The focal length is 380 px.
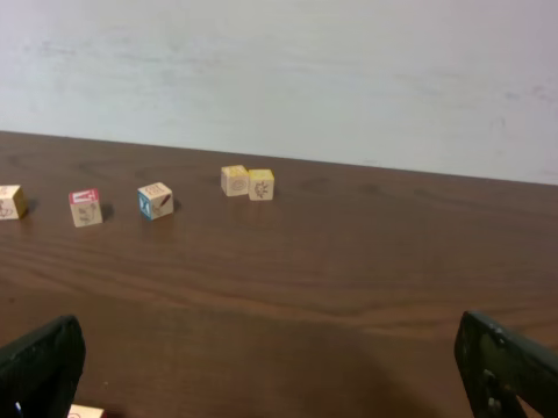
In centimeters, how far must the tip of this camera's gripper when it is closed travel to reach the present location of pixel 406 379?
22.6

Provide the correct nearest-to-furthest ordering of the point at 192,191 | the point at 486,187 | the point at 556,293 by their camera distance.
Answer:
the point at 556,293 → the point at 192,191 → the point at 486,187

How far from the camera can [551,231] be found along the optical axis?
46.8 cm

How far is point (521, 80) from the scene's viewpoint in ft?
1.702

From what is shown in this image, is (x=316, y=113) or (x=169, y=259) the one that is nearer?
(x=169, y=259)

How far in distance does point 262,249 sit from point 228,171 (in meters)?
0.126

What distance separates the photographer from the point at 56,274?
0.341 meters

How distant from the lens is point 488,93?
1.737 feet

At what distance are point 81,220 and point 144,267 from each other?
0.107 meters

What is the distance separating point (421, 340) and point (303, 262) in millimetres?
127

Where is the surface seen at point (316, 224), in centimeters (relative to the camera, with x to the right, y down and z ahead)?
(4.4, 1.8, 44.4)

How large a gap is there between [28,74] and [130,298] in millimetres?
466

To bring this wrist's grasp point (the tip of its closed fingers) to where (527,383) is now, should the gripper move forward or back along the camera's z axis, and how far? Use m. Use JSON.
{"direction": "back", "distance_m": 0.022}

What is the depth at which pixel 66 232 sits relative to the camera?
1.299ft

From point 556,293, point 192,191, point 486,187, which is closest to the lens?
point 556,293

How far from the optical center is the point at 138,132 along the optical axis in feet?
1.978

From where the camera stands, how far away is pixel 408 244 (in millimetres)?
423

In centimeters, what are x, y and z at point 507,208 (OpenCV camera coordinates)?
(30.3, -0.1, 51.2)

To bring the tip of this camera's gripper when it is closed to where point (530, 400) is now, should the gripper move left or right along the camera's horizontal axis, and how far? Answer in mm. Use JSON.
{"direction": "right", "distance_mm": 51}

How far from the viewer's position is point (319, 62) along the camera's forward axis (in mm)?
525

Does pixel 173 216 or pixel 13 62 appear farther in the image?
pixel 13 62

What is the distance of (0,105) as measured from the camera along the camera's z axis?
60.2 cm

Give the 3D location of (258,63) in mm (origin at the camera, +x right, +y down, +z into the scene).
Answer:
(-29, -207, 532)

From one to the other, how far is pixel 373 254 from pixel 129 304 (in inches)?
9.65

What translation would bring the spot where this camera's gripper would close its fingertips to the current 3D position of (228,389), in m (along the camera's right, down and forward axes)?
(-0.031, 0.091, 0.166)

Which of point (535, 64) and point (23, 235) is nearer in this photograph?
point (23, 235)

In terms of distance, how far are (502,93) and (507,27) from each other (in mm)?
84
